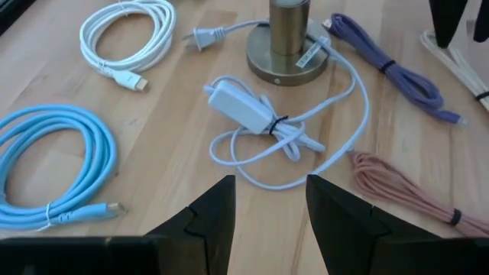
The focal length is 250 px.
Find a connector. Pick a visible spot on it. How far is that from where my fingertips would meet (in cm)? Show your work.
Where the fingertips would meet: pixel (269, 183), depth ≈ 11.0 cm
Connector: pixel (206, 37), depth ≈ 30.5 cm
Ahead = object depth - fingertip depth = 30.5 - 11.0 = 19.5 cm
Right of the fingertips ≈ -5.9 cm
Down from the fingertips ≈ -14.6 cm
Total distance = √(ahead² + right² + down²) = √(19.5² + (-5.9)² + (-14.6)²) = 25.1 cm
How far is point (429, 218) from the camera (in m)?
0.207
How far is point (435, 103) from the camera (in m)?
0.241
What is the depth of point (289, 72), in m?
0.269
